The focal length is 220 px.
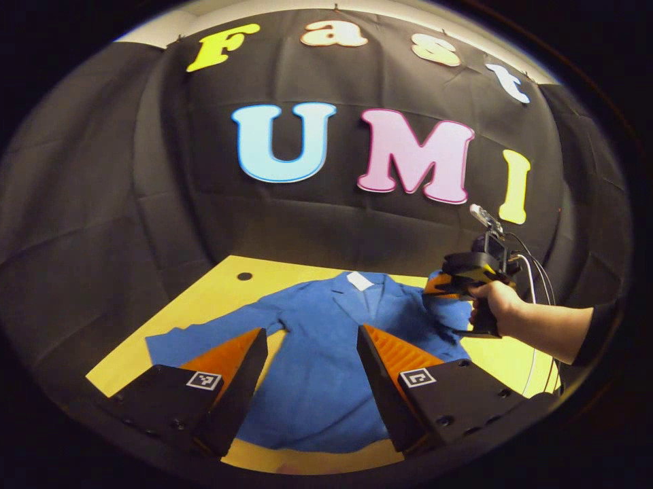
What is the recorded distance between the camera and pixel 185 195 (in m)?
0.664

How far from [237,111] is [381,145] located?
467mm

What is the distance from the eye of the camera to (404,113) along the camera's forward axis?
1.631ft

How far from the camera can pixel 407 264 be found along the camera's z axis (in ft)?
2.214

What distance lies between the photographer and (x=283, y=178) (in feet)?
2.022

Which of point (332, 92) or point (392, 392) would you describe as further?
point (332, 92)

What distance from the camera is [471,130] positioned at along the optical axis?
0.485 m

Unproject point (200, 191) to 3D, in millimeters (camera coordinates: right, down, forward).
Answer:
(-441, -219, 655)

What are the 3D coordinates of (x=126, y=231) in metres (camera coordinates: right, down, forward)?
(-0.732, -0.061, 0.546)

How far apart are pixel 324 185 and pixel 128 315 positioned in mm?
933

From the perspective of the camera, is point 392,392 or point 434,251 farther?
point 434,251

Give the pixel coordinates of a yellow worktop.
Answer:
(214, 286)

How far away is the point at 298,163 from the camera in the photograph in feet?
1.951

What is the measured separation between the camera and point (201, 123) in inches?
21.45

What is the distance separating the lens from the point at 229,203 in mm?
670

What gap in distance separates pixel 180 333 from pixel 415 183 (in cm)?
74.6

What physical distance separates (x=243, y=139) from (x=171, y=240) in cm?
52.6

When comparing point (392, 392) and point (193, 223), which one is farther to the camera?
point (193, 223)
